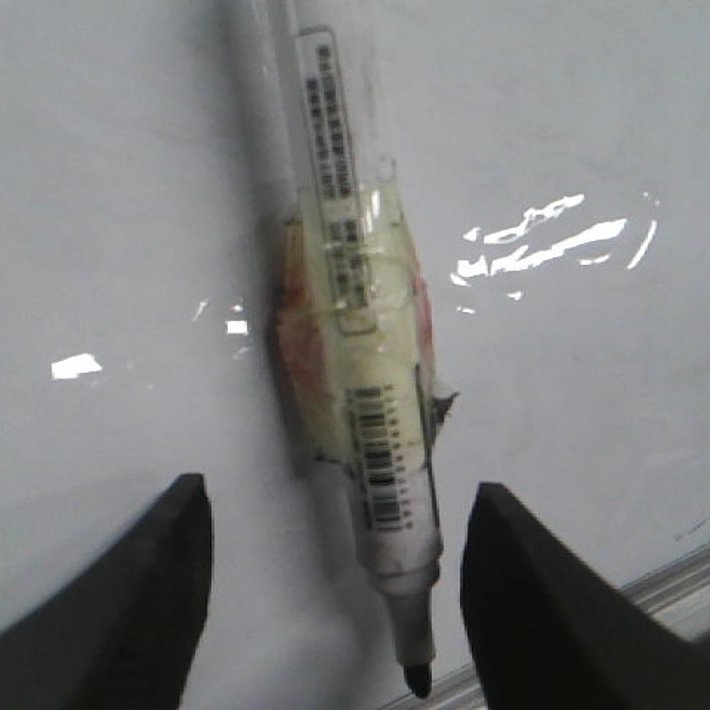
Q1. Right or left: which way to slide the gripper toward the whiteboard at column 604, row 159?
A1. Pretty sure it's right.

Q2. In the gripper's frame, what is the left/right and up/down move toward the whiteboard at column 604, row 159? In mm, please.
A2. Shift 60 mm to the right and 49 mm up.

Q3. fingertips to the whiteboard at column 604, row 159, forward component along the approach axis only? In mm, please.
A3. Approximately 69 mm.

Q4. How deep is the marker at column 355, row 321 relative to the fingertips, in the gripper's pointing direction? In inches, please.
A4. About 0.4 in.

